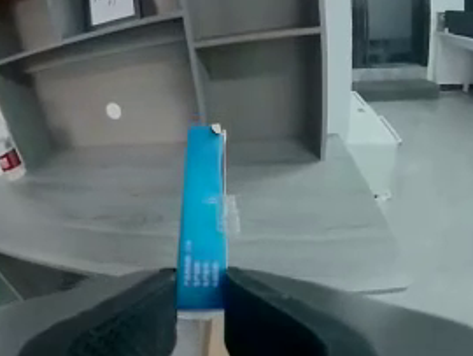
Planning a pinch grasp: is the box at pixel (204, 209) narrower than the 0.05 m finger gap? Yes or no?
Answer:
yes
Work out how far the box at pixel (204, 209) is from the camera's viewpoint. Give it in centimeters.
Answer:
Its depth is about 12.1 cm.
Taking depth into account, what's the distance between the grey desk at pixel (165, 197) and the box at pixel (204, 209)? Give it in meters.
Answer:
Around 0.414 m.
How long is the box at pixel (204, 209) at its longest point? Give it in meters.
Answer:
Best guess, 0.090 m.
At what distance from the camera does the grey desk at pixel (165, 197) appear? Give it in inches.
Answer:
Estimated at 20.5 in.
